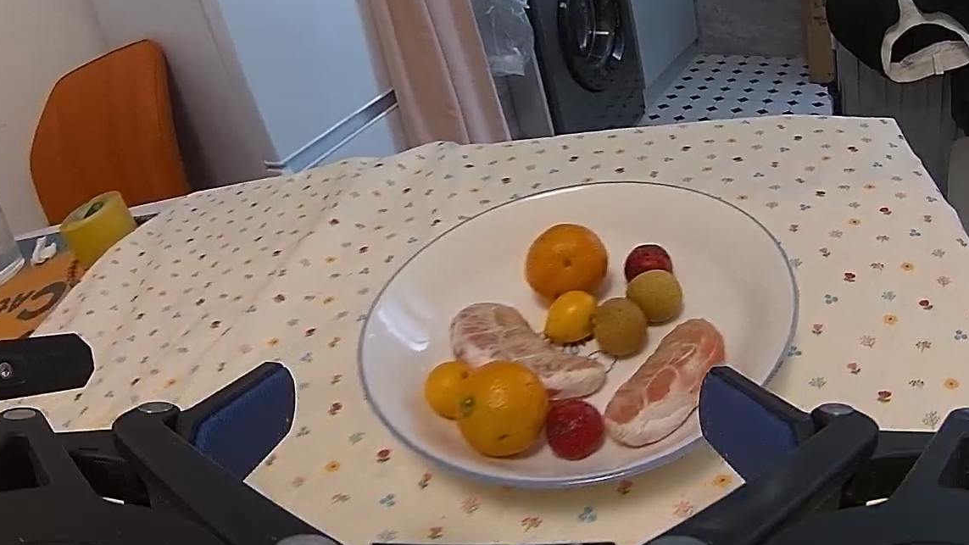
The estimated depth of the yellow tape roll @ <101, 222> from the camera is 21.7 in.
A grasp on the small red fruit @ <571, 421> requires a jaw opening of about 0.9 in.
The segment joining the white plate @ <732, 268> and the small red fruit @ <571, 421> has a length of 4.6 in.
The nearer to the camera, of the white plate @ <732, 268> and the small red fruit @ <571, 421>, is the small red fruit.
